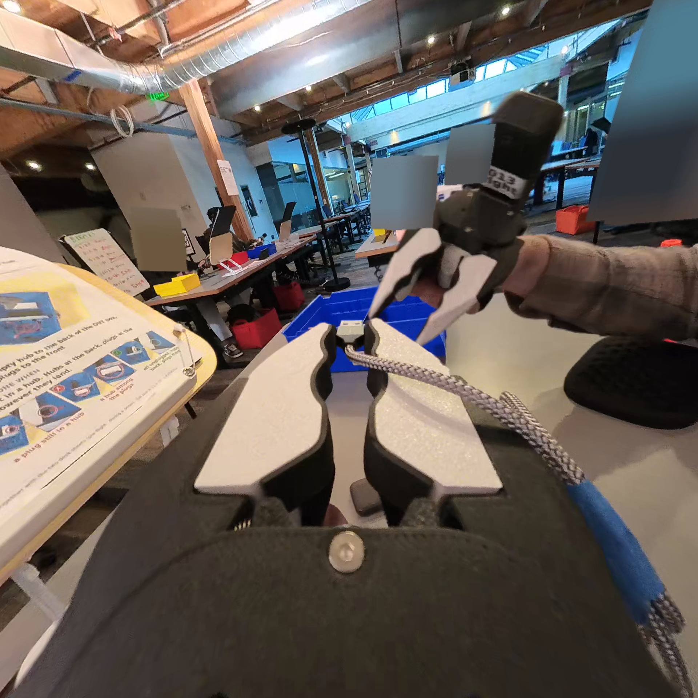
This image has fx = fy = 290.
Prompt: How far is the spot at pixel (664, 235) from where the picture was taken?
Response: Maybe 6.9 feet.

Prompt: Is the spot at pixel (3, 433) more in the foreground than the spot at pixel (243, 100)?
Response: yes

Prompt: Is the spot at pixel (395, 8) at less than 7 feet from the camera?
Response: no

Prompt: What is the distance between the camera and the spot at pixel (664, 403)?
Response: The camera is 1.1 feet from the spot at pixel (664, 403).

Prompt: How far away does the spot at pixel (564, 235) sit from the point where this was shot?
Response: It's roughly 12.8 feet from the lens.

